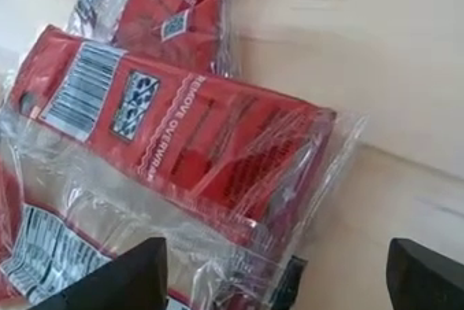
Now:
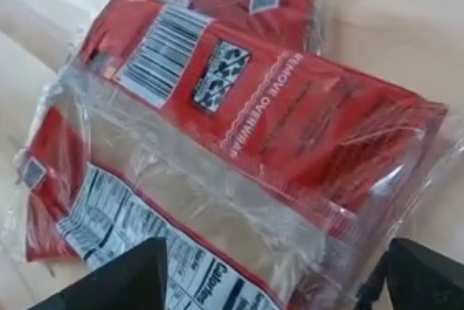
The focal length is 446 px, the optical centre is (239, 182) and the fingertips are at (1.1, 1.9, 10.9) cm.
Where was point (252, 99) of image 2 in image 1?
[162, 123]
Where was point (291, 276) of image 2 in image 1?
[208, 288]
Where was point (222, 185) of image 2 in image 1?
[142, 209]
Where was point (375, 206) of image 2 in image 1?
[277, 212]
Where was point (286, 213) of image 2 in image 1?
[199, 228]
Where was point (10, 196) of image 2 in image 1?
out of view
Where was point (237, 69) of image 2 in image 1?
[148, 96]
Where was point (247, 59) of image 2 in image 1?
[156, 86]
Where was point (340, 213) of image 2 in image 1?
[245, 223]
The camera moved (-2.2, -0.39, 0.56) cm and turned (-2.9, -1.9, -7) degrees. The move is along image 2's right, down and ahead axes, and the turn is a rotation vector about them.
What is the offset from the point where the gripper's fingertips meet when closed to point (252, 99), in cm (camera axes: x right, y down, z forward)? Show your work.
Same point in image 1: (162, 123)
Lens distortion: small
Without the rotation = (162, 123) rotated by (2.9, 1.9, 7) degrees = (186, 92)
Parallax in x = 186 − 252 = -66 px
Pixels from centre = 186 − 239 = -53 px
Depth = (focal length × move right − pixels from centre × move ahead) ÷ parallax = (446 × (-2.2) − (-53) × 0.56) ÷ (-66) = (-981.2 − (-29.68)) ÷ (-66) = -951.52 ÷ (-66) = 14.4 cm
Right of the camera = (x − centre x) × depth ÷ focal length = (252 − 239) × 14.4 ÷ 446 = 0.4 cm
Down from the camera = (y − centre y) × depth ÷ focal length = (99 − 182) × 14.4 ÷ 446 = -2.7 cm
Offset = (right, down, depth) − fingertips = (0.4, -2.7, 14.4) − (1.1, 1.9, 10.9) = (-0.7, -4.6, 3.5) cm
Between the fingers? no
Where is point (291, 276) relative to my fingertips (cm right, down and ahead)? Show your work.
Same point in image 1: (208, 288)
Lens distortion: small
Without the rotation = (208, 288) rotated by (2.9, 1.9, 7) degrees = (212, 261)
Parallax in x = 212 − 291 = -79 px
Pixels from centre = 212 − 239 = -27 px
Depth = (focal length × move right − pixels from centre × move ahead) ÷ parallax = (446 × (-2.2) − (-27) × 0.56) ÷ (-79) = (-981.2 − (-15.12)) ÷ (-79) = -966.08 ÷ (-79) = 12.2 cm
Right of the camera = (x − centre x) × depth ÷ focal length = (291 − 239) × 12.2 ÷ 446 = 1.4 cm
Down from the camera = (y − centre y) × depth ÷ focal length = (276 − 182) × 12.2 ÷ 446 = 2.6 cm
Offset = (right, down, depth) − fingertips = (1.4, 2.6, 12.2) − (1.1, 1.9, 10.9) = (0.3, 0.7, 1.3) cm
Between the fingers? maybe
